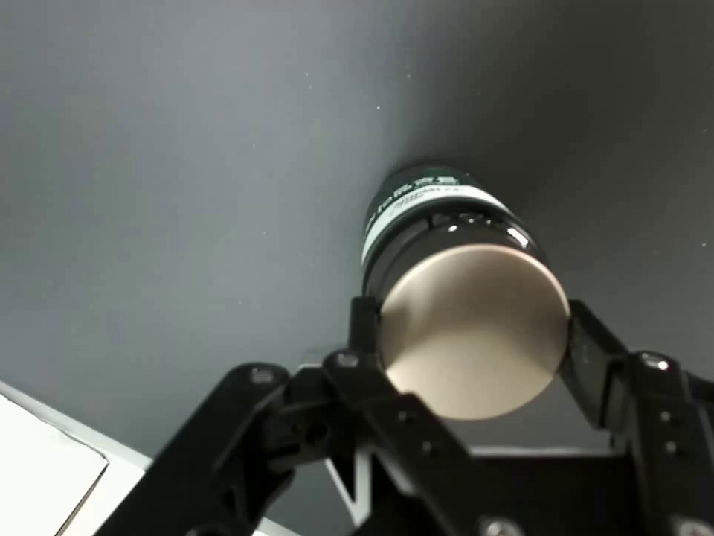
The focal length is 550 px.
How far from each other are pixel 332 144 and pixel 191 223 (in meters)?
0.09

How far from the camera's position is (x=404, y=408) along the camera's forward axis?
3.88 inches

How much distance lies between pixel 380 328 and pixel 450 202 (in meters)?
0.05

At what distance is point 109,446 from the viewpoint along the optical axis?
34.2 centimetres

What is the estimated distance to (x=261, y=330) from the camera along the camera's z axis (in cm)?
30.8

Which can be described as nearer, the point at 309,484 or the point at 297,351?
the point at 297,351

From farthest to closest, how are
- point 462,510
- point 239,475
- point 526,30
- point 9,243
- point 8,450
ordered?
point 8,450 → point 9,243 → point 526,30 → point 239,475 → point 462,510

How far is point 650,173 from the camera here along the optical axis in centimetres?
26.8

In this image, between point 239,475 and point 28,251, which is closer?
point 239,475

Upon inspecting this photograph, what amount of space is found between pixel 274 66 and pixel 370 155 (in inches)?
2.42

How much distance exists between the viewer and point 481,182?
10.75 inches

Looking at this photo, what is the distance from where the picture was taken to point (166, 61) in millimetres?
262

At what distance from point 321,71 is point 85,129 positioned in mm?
122

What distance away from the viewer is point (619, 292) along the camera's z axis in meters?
0.29

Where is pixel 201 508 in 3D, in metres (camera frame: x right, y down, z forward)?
(-0.023, 0.036, 0.082)

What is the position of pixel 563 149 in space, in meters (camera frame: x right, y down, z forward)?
(0.101, -0.058, 0.265)

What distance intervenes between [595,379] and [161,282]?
236 millimetres

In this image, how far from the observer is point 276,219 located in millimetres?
285

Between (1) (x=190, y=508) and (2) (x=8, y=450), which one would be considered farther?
(2) (x=8, y=450)

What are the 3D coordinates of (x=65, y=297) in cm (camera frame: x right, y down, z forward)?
(-16.1, 1.6, 30.7)

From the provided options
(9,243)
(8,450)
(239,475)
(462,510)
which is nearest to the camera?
(462,510)

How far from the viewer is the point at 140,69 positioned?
26.4cm

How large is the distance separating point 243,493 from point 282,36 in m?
0.21
